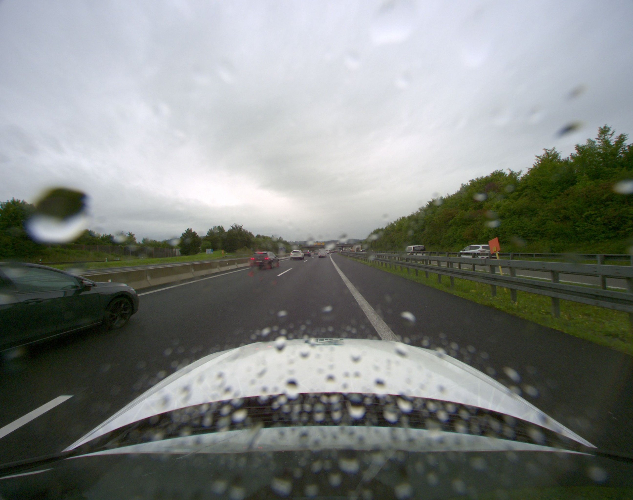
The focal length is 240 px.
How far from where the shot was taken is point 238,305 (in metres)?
6.67

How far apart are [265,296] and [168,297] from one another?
3.35 m

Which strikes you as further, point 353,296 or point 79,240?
point 79,240

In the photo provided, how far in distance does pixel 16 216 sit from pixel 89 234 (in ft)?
79.2

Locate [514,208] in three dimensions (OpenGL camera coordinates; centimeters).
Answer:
(2300, 469, -2820)

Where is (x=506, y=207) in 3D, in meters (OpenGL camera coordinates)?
(22.23, 4.87, -28.36)

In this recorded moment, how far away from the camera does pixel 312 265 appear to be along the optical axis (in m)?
23.8

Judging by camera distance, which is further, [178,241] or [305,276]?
[178,241]

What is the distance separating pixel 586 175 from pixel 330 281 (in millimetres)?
27399

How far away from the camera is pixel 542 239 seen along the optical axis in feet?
77.8

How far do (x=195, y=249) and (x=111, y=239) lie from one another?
31.3 metres

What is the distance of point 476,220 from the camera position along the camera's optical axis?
3546 centimetres

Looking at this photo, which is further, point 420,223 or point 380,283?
point 420,223

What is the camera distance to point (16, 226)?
1622 inches

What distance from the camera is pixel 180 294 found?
8.52 metres

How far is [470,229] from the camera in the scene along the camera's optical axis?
116 ft

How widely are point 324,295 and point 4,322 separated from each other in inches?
255

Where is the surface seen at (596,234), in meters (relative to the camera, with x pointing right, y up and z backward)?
(22.65, 1.18, -19.45)

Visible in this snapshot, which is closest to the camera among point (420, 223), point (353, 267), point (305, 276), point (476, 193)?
point (305, 276)

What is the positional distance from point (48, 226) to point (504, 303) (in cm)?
6908

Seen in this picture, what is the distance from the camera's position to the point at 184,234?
66303 mm

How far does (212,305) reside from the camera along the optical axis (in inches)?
270

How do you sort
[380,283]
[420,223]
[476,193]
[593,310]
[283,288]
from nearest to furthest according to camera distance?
[593,310] < [283,288] < [380,283] < [476,193] < [420,223]
